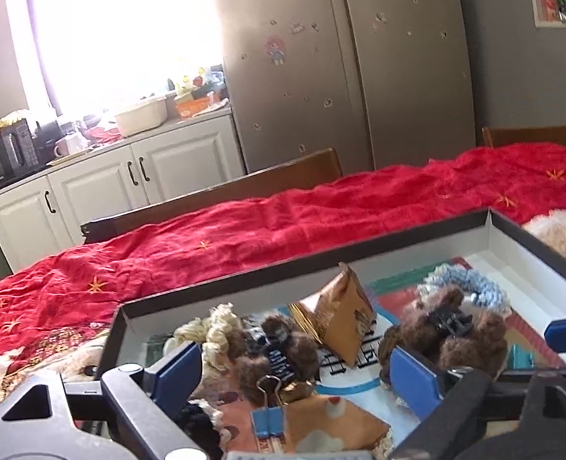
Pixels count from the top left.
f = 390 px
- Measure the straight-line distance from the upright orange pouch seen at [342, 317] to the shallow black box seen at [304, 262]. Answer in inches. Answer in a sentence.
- The upright orange pouch seen at [342, 317] and the shallow black box seen at [304, 262] sit about 3.1 in from each other.
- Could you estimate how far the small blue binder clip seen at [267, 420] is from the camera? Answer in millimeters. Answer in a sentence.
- Seen from the camera, the small blue binder clip seen at [267, 420] lies at a depth of 192 mm.
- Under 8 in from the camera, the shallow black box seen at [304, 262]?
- no
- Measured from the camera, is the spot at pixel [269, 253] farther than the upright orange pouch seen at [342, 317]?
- yes
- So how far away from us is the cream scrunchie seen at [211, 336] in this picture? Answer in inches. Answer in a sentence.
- Relative to the camera, the cream scrunchie seen at [211, 336] sits at a depth of 8.8 in.
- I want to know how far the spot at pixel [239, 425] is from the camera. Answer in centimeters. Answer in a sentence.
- The z-distance from the camera to the spot at pixel [239, 425] is 20.0 cm.
